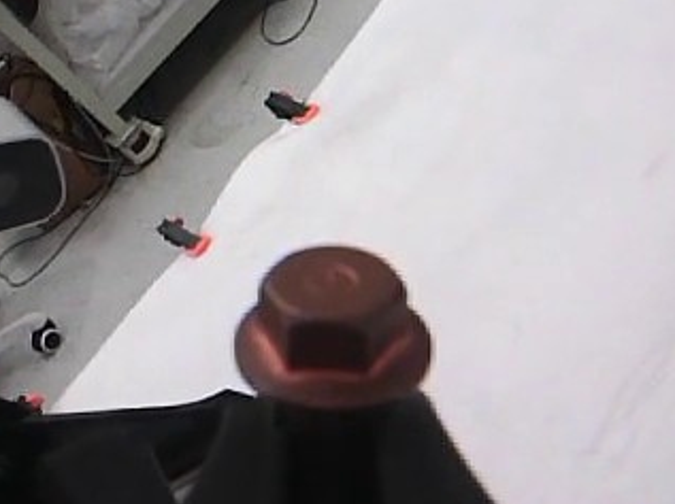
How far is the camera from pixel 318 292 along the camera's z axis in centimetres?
10.8

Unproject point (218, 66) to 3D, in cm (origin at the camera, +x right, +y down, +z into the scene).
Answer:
(-29.4, -45.6, 252.3)

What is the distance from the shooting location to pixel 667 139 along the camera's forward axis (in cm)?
54.0

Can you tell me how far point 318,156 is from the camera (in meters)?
0.724

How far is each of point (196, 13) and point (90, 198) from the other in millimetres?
526

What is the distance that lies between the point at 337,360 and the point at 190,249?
651 millimetres

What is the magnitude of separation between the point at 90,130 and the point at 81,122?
2.9cm

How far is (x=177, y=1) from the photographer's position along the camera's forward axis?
2432 mm

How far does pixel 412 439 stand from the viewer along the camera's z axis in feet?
0.343

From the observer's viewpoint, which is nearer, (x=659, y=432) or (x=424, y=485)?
(x=424, y=485)

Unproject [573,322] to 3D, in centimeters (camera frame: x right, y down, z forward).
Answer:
(11.4, 3.3, 51.0)

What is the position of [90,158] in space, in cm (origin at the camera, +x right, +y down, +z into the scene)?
(-60.1, -22.7, 250.1)

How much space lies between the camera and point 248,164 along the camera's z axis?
770 mm

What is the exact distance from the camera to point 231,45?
2551 millimetres

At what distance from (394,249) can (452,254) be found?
44 millimetres

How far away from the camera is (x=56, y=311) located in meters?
2.326

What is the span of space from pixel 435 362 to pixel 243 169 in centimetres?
27.9

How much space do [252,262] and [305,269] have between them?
0.589m

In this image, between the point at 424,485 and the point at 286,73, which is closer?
the point at 424,485

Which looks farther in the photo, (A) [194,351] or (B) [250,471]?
(A) [194,351]

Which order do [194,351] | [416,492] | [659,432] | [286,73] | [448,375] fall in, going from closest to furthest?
[416,492], [659,432], [448,375], [194,351], [286,73]

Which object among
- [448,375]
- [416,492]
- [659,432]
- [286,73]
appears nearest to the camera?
[416,492]

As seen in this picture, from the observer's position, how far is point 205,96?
248.4cm
